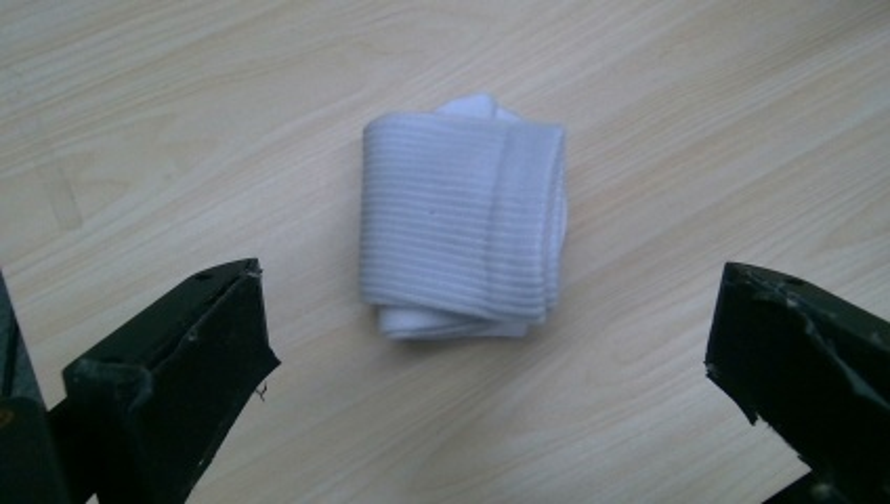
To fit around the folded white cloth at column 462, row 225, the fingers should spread 0.074m.
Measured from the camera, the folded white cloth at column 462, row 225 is 0.158m away.
